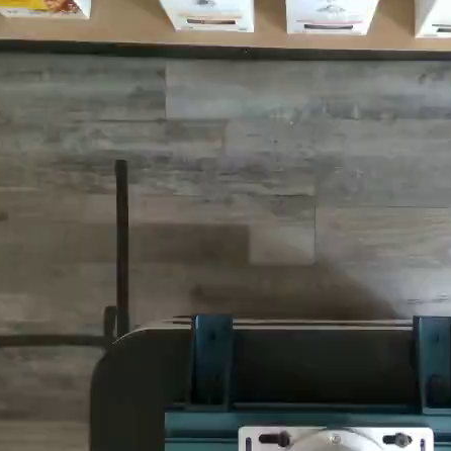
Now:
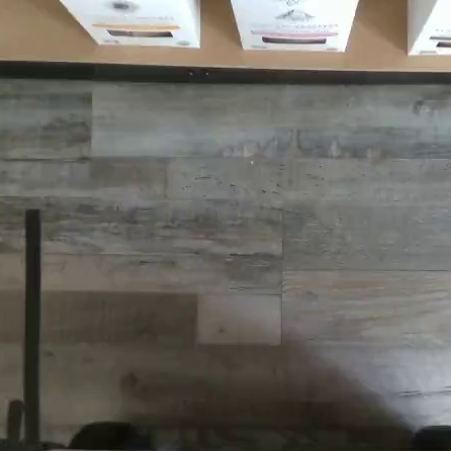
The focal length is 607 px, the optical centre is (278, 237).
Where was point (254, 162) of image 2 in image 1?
[293, 123]
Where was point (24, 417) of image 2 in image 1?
[117, 318]
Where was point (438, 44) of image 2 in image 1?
[438, 30]
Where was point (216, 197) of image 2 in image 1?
[264, 150]
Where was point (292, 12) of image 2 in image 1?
[330, 7]
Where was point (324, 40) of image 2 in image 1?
[351, 27]
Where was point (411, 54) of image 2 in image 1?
[417, 37]
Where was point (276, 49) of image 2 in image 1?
[314, 33]
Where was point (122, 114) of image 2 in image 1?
[190, 85]
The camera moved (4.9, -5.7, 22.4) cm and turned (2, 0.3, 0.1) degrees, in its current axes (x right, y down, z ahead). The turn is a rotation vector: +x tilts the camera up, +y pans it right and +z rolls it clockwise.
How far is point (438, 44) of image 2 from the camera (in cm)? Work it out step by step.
Match in image 1: (438, 30)
Lens distortion: small
Without the rotation = (438, 30) rotated by (-2, -0.3, -0.1) degrees = (433, 53)
Shift in y = 53 − 44 = 9 px, too small to triangulate
Depth by eye ≈ 67.1 cm
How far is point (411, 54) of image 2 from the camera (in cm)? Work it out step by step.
Match in image 1: (417, 37)
Lens distortion: small
Without the rotation = (417, 37) rotated by (-2, -0.3, -0.1) degrees = (412, 60)
Shift in y = 60 − 54 = 6 px, too small to triangulate
Depth by eye ≈ 70.5 cm
